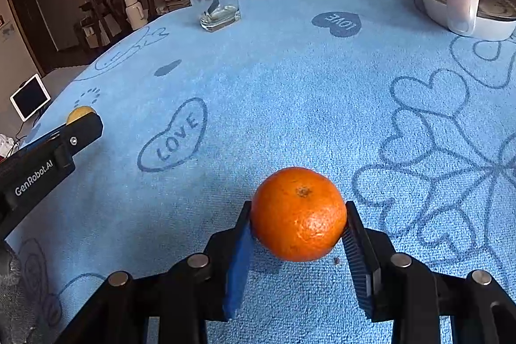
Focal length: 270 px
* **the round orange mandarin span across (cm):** 4
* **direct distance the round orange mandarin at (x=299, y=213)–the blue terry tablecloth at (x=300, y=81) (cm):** 16
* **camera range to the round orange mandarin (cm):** 9
